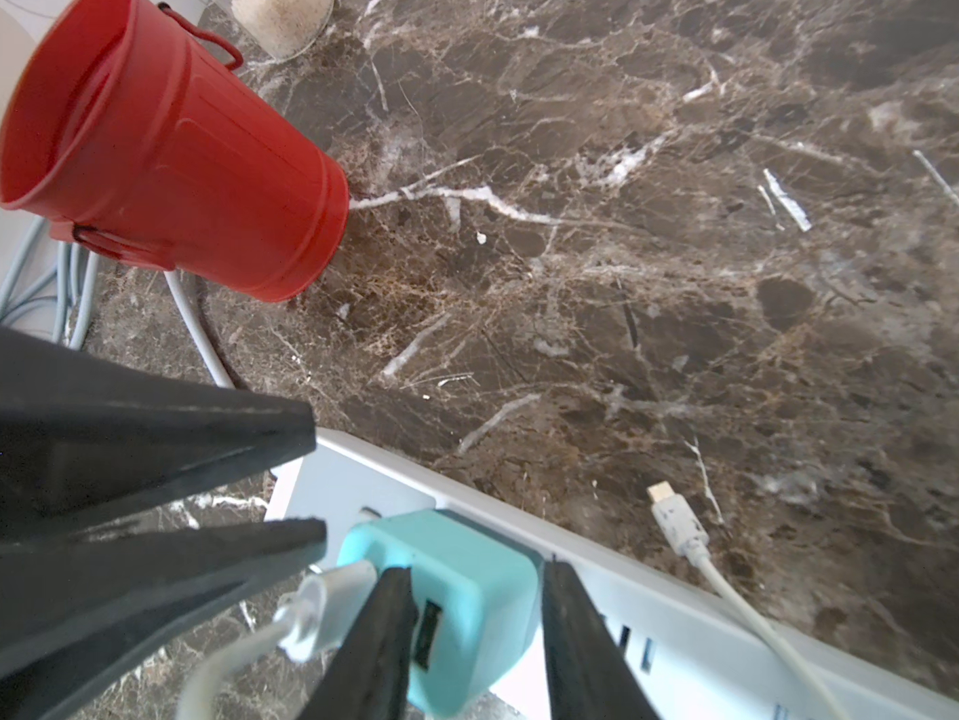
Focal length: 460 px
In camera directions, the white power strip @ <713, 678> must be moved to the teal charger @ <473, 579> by 0.059 m to the left, 0.030 m up and 0.014 m back.
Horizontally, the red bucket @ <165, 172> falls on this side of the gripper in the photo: left
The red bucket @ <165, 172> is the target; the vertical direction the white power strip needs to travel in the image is up.
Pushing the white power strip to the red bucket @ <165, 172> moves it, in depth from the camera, farther
